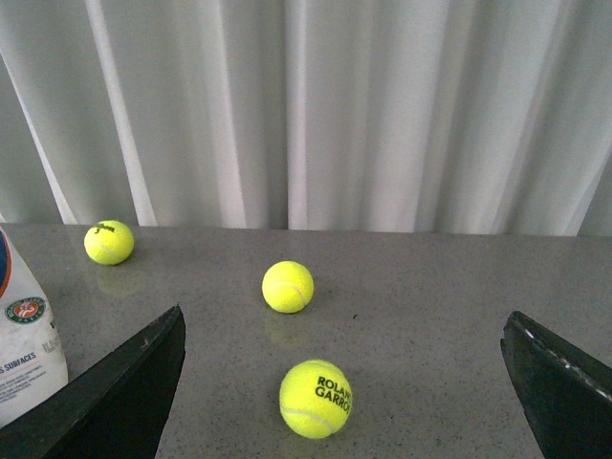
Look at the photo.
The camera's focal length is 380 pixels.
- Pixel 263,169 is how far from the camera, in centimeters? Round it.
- Close to 67 cm.
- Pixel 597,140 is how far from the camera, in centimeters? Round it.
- Close to 61 cm.
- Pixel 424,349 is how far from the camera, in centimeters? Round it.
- Close to 46 cm.
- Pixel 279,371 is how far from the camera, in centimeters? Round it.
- Close to 42 cm.
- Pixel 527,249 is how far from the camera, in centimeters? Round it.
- Close to 66 cm.
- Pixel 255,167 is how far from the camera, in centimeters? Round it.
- Close to 66 cm.
